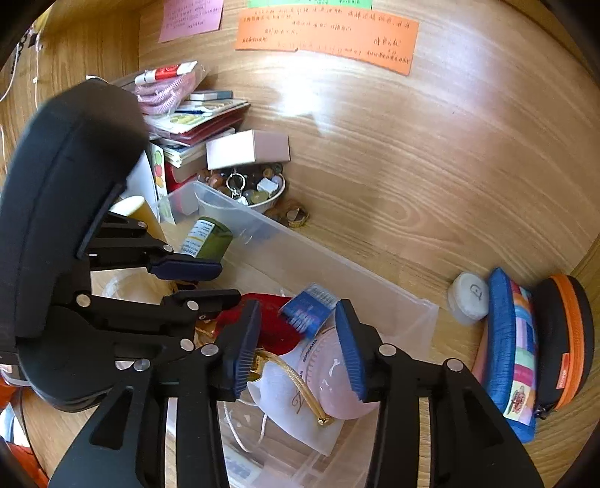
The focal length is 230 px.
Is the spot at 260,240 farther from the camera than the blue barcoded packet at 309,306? Yes.
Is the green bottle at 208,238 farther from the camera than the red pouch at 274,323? Yes.
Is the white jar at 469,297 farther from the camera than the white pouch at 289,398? Yes.
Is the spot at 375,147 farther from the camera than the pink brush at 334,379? Yes.
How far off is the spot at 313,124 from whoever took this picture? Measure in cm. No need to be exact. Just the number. 23
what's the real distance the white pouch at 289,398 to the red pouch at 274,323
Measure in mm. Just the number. 50
